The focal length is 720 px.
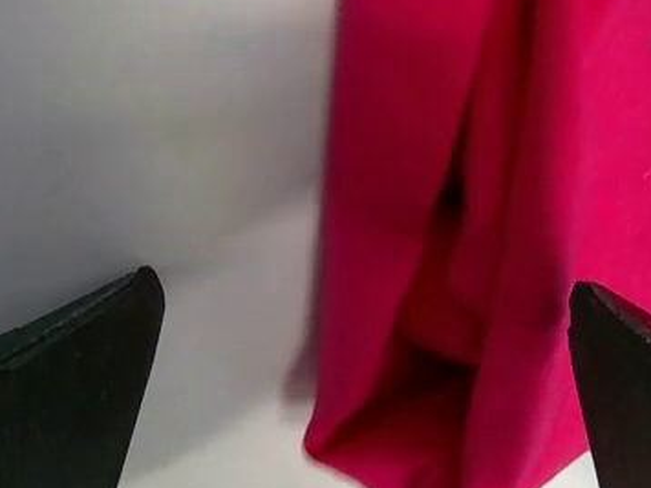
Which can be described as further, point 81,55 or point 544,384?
point 544,384

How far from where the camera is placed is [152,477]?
18.1 centimetres

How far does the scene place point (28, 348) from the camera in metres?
0.106

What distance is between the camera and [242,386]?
188 mm

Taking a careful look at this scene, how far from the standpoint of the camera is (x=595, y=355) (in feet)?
0.420

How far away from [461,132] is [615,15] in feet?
0.140

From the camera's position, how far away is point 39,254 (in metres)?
0.138

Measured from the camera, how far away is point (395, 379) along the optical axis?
0.195m

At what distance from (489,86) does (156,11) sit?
0.070 m

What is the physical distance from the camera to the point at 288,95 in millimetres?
157

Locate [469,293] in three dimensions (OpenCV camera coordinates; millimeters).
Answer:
(34, 12, 168)

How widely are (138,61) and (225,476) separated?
117 millimetres

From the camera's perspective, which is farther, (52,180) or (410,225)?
(410,225)

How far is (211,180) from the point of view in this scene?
15.4 cm

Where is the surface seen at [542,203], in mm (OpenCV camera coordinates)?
(46, -8, 148)

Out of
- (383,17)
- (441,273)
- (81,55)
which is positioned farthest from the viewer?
(441,273)

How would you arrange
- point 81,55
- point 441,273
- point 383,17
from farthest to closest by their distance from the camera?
point 441,273 > point 383,17 > point 81,55

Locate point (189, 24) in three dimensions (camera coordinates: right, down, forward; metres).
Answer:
(-0.025, -0.041, 0.136)

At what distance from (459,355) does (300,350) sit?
0.044m

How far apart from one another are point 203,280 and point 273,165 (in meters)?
0.030

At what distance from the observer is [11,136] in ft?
0.411

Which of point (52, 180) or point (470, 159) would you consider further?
point (470, 159)

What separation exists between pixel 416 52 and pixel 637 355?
0.261 feet
